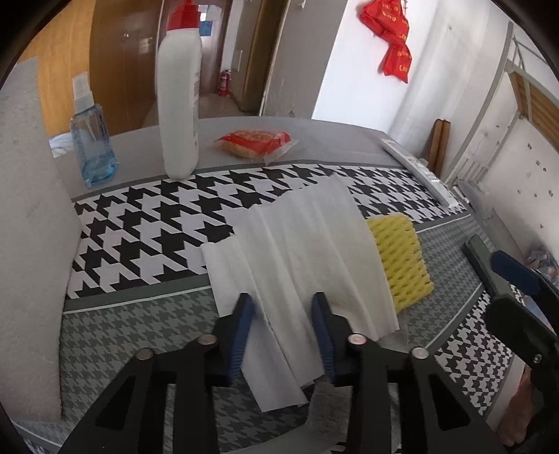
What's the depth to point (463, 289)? 7 inches
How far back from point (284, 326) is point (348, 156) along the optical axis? 7 inches
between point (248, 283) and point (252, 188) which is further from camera point (252, 188)
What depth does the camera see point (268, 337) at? 4 inches
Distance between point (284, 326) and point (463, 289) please 8 inches
